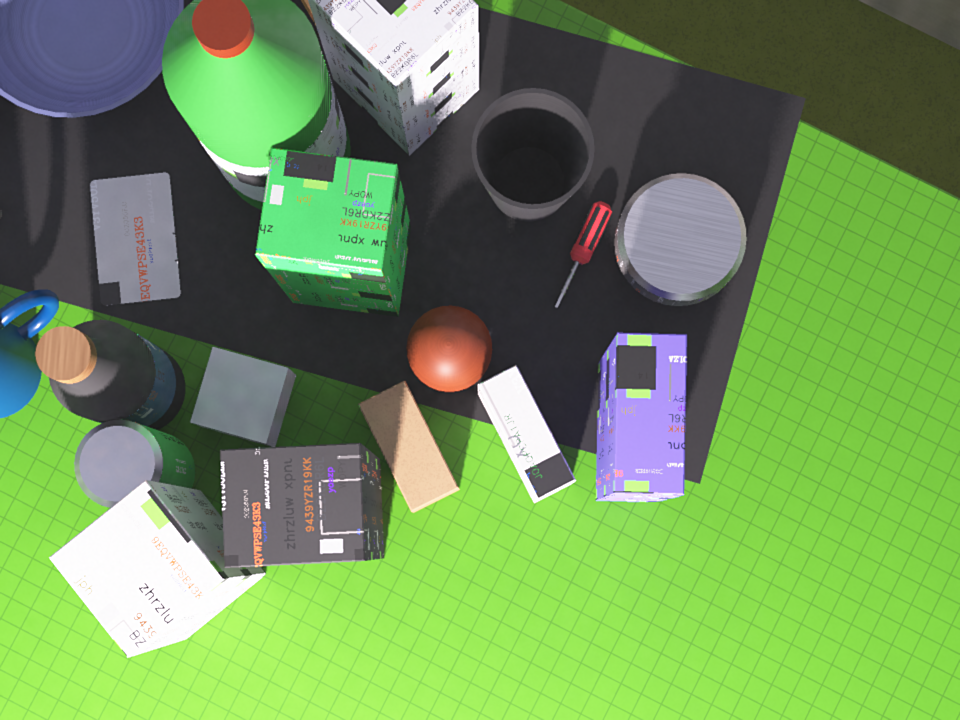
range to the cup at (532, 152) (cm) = 125
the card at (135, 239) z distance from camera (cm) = 125
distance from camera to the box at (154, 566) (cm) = 102
